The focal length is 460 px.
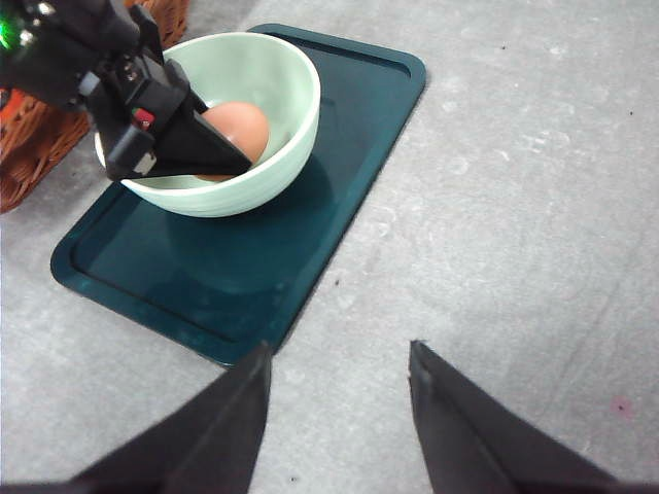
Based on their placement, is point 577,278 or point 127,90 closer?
point 127,90

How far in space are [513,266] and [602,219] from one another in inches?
2.57

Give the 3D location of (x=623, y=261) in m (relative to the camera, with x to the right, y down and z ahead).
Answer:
(0.164, 0.009, 0.270)

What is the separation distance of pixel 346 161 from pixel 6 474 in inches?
10.32

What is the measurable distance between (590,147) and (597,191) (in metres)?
0.037

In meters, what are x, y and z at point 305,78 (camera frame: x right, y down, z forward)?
(-0.020, -0.103, 0.288)

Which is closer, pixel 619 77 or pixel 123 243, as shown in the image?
pixel 123 243

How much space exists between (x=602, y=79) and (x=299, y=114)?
0.228 metres

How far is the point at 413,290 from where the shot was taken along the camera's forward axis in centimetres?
27.1

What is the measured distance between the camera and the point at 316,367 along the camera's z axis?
25.3 centimetres

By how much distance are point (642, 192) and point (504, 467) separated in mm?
284

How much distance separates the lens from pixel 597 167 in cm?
30.5

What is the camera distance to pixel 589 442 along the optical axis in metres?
0.224

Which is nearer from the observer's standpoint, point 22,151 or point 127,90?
point 127,90

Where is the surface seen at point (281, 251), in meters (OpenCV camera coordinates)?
(-0.035, 0.004, 0.287)

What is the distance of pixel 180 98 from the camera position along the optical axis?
221 millimetres

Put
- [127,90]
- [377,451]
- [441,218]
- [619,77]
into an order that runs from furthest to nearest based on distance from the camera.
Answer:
[619,77] > [441,218] > [377,451] > [127,90]

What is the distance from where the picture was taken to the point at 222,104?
293 millimetres

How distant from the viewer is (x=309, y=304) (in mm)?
272

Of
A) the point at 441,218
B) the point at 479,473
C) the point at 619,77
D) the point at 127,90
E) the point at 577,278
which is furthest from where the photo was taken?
the point at 619,77

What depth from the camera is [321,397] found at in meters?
0.245

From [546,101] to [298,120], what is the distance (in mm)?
182

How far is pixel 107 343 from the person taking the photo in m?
0.270
